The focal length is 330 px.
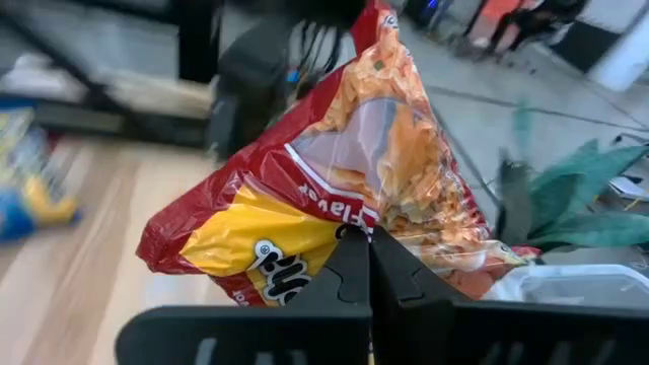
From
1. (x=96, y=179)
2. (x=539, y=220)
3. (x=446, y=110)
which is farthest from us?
(x=446, y=110)

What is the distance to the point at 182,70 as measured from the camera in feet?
2.180

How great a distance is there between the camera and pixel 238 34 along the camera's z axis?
0.401 metres

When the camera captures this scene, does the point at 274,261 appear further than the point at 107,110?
No

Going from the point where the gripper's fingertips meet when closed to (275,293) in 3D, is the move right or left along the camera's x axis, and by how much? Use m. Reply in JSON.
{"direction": "left", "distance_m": 0.028}

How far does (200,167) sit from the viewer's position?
45.1 centimetres

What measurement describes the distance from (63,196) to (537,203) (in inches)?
19.40

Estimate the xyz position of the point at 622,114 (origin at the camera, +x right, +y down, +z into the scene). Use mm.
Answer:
(3591, -886, 3948)

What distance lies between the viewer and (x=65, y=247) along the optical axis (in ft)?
1.082

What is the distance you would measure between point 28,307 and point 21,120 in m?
0.200

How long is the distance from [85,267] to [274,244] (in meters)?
0.315

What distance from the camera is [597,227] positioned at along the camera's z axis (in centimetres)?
31.1

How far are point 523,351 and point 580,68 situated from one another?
20.742ft

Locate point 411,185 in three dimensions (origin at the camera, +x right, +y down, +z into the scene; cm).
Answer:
(2.9, -0.1, 11.4)

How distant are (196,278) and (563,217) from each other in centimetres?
37.6

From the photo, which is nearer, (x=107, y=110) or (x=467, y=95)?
(x=107, y=110)

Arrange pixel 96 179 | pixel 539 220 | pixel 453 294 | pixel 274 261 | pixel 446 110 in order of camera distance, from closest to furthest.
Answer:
1. pixel 453 294
2. pixel 274 261
3. pixel 539 220
4. pixel 96 179
5. pixel 446 110

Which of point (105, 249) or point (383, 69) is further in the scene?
point (105, 249)

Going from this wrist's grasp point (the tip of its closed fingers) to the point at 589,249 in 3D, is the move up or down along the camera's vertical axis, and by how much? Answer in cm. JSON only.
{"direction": "down", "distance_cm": 4.4}

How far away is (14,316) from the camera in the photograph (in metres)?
0.278

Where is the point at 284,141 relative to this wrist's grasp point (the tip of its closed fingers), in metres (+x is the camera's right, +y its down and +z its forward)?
(-0.025, -0.034, 0.001)

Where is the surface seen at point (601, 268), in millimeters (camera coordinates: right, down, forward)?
(262, 77, 309)

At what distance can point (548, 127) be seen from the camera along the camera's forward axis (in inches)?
125.90

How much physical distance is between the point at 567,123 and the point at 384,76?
421.9 cm

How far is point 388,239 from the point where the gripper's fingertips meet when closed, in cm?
1.9

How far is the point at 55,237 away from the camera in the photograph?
0.334 metres

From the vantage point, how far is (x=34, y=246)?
1.059 ft
